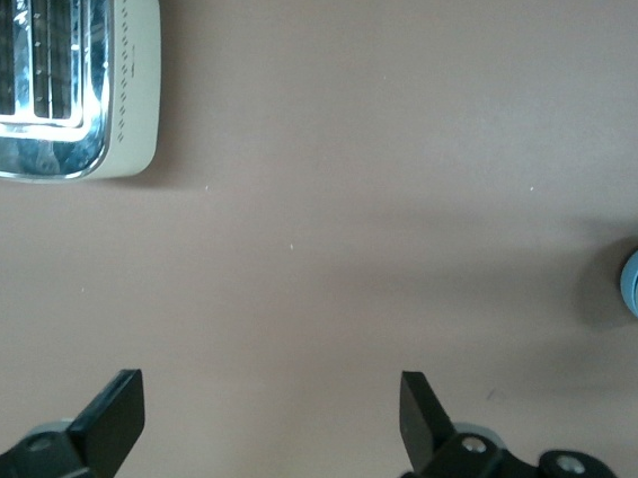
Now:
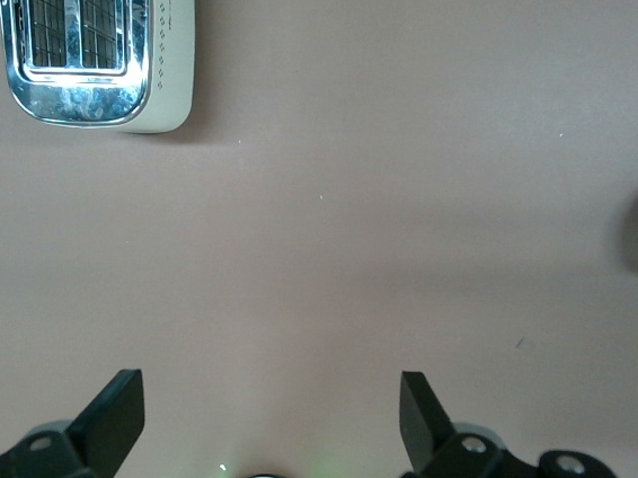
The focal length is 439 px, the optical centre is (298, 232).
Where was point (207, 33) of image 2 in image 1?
[174, 74]
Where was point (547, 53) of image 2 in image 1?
[518, 108]
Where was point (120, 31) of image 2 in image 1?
[76, 80]
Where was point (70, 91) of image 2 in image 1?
[19, 143]
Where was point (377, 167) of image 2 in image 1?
[349, 217]
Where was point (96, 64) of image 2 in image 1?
[49, 113]
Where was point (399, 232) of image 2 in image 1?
[371, 283]
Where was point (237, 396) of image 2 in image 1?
[200, 452]
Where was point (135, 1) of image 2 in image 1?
[94, 50]
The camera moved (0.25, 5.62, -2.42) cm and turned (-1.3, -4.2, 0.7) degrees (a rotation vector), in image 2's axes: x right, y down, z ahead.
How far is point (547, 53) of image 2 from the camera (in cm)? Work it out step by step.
Same point in image 1: (518, 108)
Lens distortion: small
With the camera's turn undone = (518, 108) rotated by (1.3, 4.2, -0.7) degrees = (560, 89)
Shift in y = 89 - 53 = 36 px
Pixels from centre = 89 - 232 = -143 px
Depth = (focal length · move down - pixels from centre · move ahead) / shift = (439 · 5.62 - (-143) · (-2.42)) / 36 = (2467.18 - 346.06) / 36 = 2121.12 / 36 = 58.9 cm
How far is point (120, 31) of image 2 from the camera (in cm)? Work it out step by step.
Same point in image 1: (76, 80)
Lens distortion: small
With the camera's turn undone = (76, 80) rotated by (1.3, 4.2, -0.7) degrees = (112, 77)
Shift in y = 77 - 31 = 46 px
Pixels from centre = 77 - 232 = -155 px
Depth = (focal length · move down - pixels from centre · move ahead) / shift = (439 · 5.62 - (-155) · (-2.42)) / 46 = (2467.18 - 375.1) / 46 = 2092.08 / 46 = 45.5 cm
